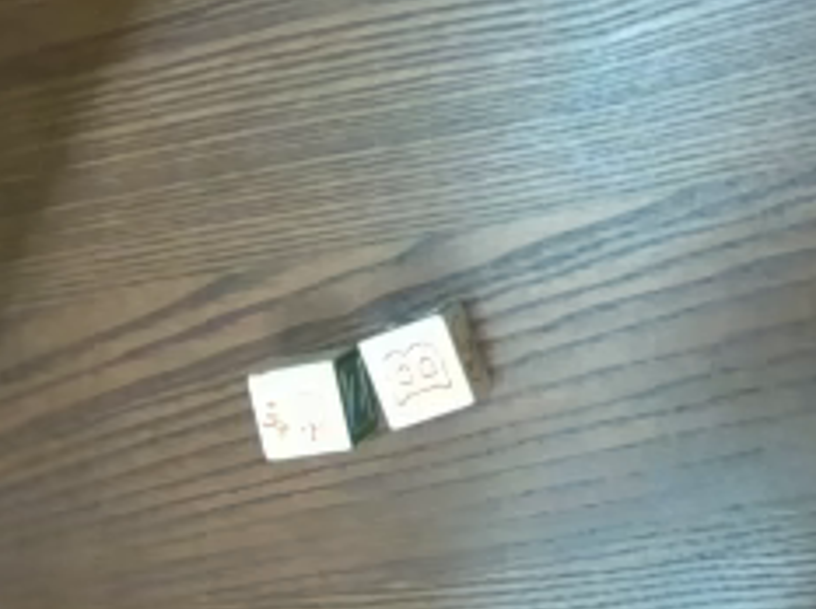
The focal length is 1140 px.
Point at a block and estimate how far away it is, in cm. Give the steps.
Pixel: (425, 372)
Endpoints: (375, 386), (474, 351)
Apparent size = √((474 − 375)² + (386 − 351)²) = 105 px
True size ≈ 3.3 cm
Depth = focal length × true size ÷ apparent size = 1140 × 3.3 ÷ 105 = 35.8 cm
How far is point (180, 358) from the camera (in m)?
0.412
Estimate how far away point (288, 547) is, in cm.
41.6
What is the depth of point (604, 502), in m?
0.382
